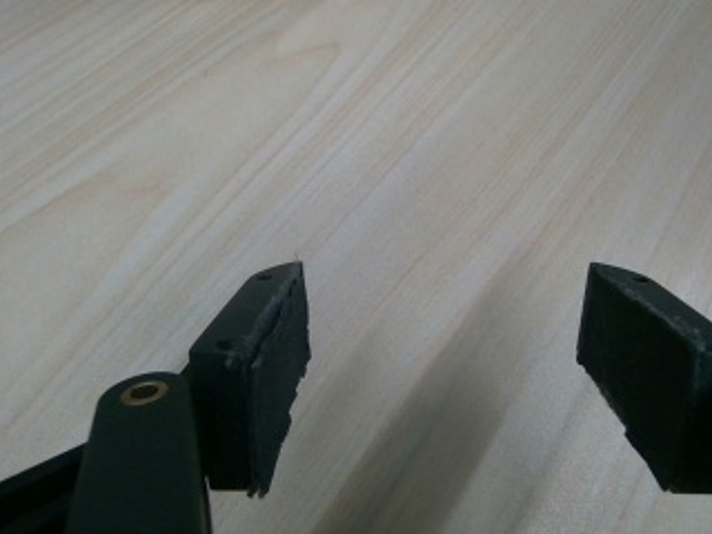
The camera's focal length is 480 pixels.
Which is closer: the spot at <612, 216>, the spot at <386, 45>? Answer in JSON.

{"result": "spot at <612, 216>"}

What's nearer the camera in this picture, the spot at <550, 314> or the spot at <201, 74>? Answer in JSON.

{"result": "spot at <550, 314>"}

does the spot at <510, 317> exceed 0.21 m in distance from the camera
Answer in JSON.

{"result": false}

